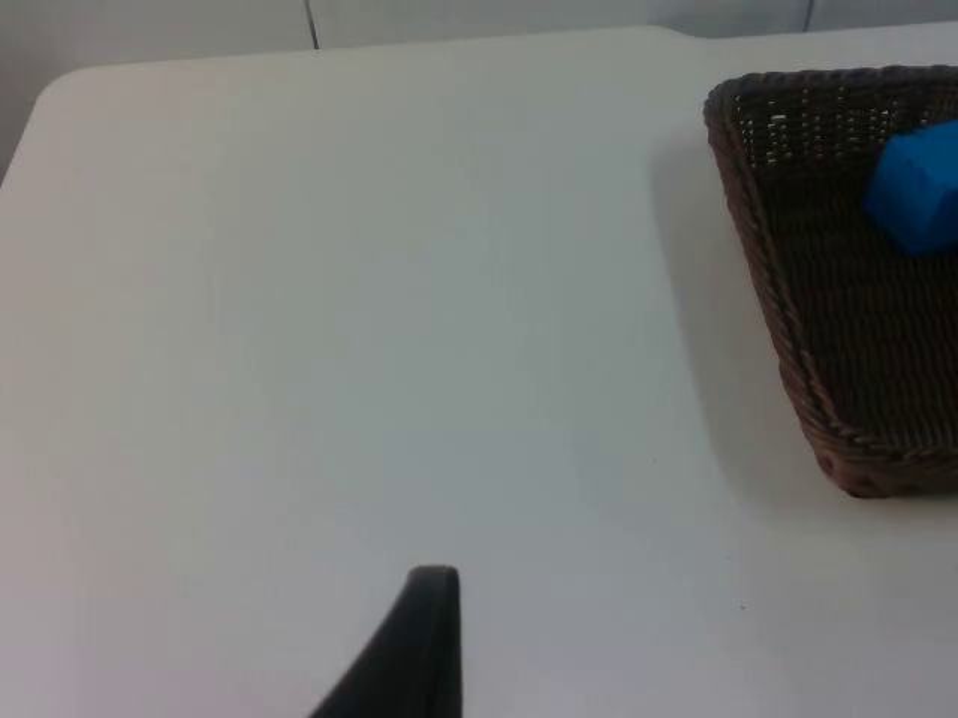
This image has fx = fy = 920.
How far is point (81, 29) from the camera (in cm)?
69.7
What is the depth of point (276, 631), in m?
0.421
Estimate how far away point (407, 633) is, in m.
0.096
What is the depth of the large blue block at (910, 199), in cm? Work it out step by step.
Actual span: about 6.8 cm
Endpoints: (910, 132), (910, 252)
Span in pixels = 252 - 132 = 120 px
Distance from the camera = focal length * actual span / span in pixels = 920 * 6.8 / 120 = 52.1 cm
